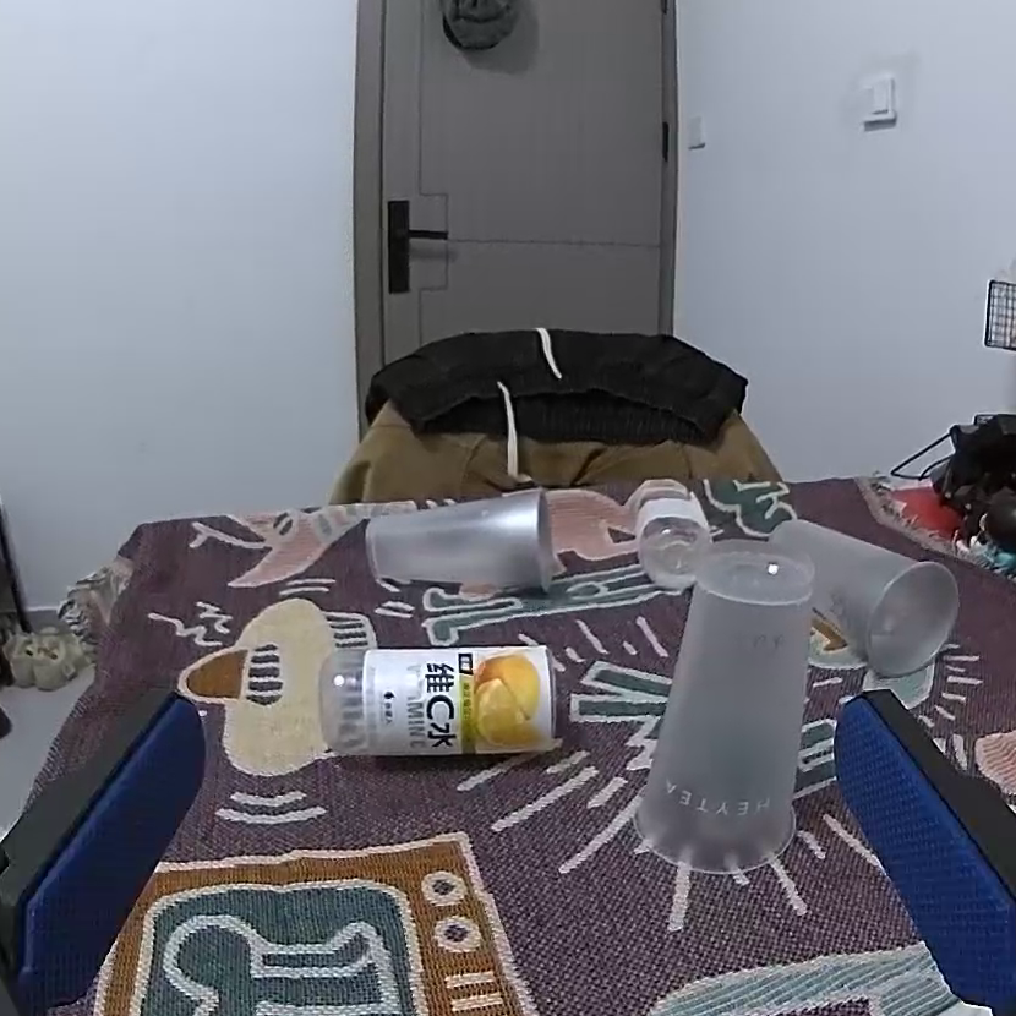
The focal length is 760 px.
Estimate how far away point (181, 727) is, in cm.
10.0
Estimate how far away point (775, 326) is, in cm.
164.3
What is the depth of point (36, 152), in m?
1.494
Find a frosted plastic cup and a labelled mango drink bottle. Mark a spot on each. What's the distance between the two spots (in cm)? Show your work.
Frosted plastic cup: at (715, 808), depth ≈ 32.2 cm
Labelled mango drink bottle: at (470, 697), depth ≈ 39.4 cm
Difference in the image plane ≈ 12.4 cm
Depth difference = 39.4 - 32.2 = 7.2 cm
Total distance = sqrt(difference in the image plane^2 + depth difference^2) = sqrt(12.4^2 + 7.2^2) = 14.3 cm
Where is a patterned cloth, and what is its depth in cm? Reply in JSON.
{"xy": [375, 979], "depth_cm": 26.1}
